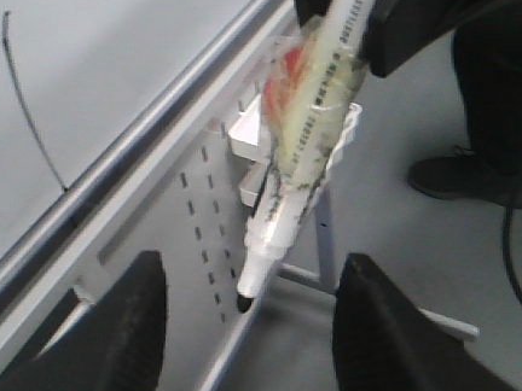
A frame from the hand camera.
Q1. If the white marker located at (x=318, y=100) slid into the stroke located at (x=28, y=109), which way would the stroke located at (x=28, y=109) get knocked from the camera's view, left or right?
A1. Left

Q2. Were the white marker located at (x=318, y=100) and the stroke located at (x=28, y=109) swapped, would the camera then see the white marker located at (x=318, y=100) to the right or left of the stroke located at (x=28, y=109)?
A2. Left

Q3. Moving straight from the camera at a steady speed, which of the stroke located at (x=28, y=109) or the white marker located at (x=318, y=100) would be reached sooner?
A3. The white marker

